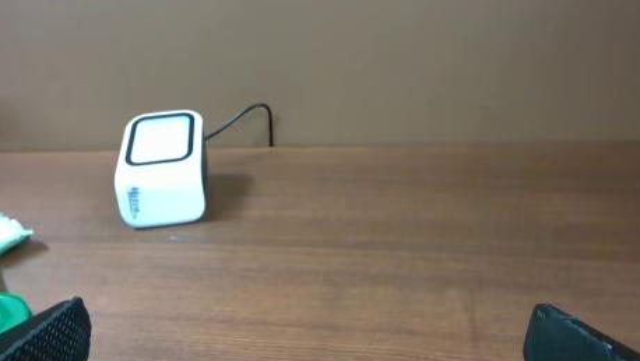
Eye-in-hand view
How distant is the surface at (249, 3) from the surface at (588, 354) (metres)?
About 0.547 meters, straight-line.
Guess how far the surface at (294, 25) is from the lens. Give it in metres.
Around 0.556 meters.
Which is further off, the surface at (249, 3) or the surface at (299, 135)?
Probably the surface at (299, 135).
How far is the surface at (379, 97) from where the picture was taken (metres)?
Roughly 0.595 meters from the viewpoint.
Estimate how far from the lens the surface at (588, 354) is. Give it in metres.
The camera is 0.077 meters from the surface at (588, 354).
Do you think the surface at (340, 340) or the surface at (562, 321) is closer to the camera?
The surface at (562, 321) is the nearer one.
